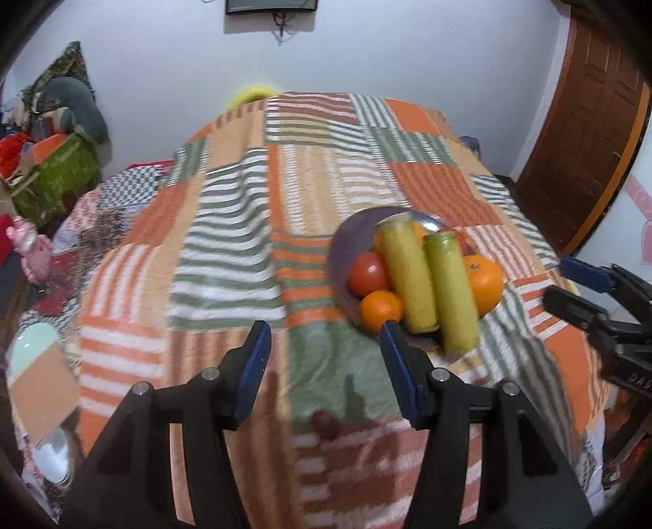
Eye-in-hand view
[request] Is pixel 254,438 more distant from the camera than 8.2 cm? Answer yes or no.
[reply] Yes
